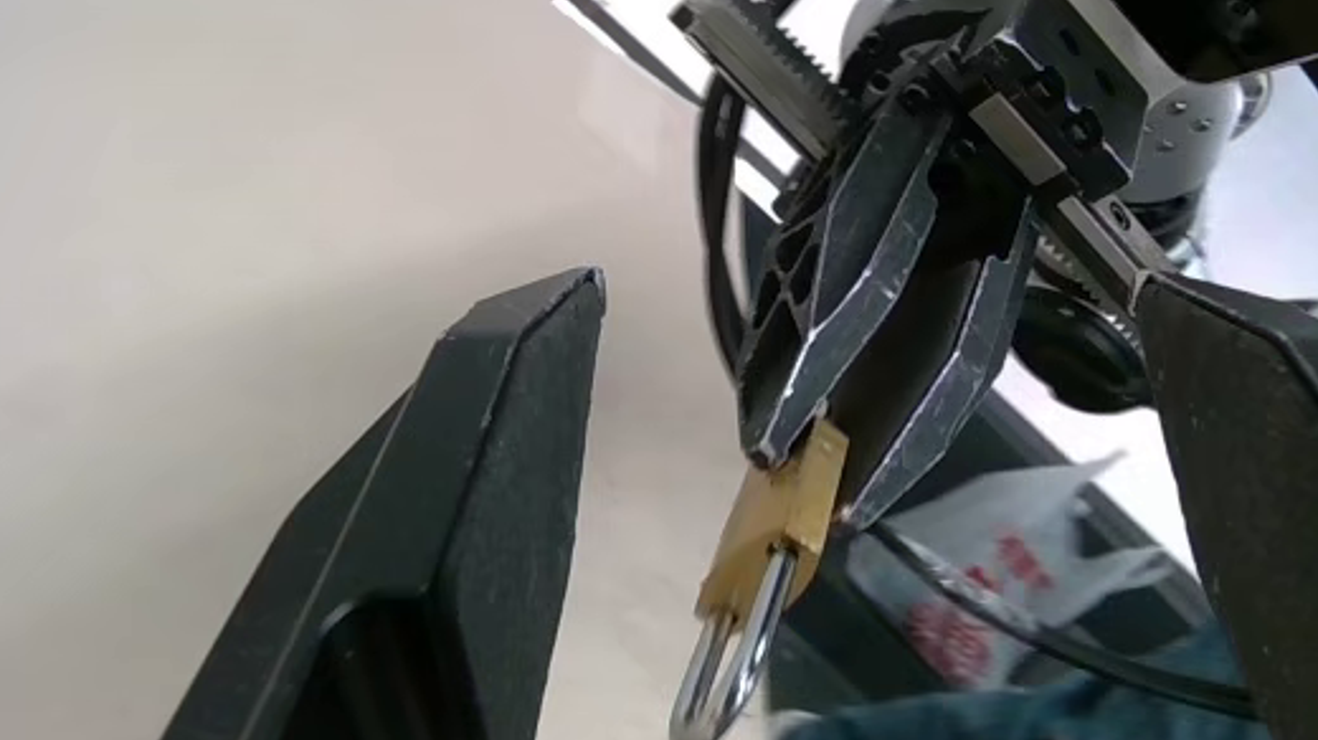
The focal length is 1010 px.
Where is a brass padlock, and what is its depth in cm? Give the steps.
Location: (776, 528)
Endpoints: (710, 569), (790, 601)
Apparent span = √((790 − 710)² + (601 − 569)²) = 86 px
Physical span ≈ 1.1 cm
Distance from the camera = focal length × physical span / apparent span = 1010 × 1.1 / 86 = 12.9 cm
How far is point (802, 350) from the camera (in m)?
0.132
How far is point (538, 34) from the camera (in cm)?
61.9
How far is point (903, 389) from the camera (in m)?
0.145
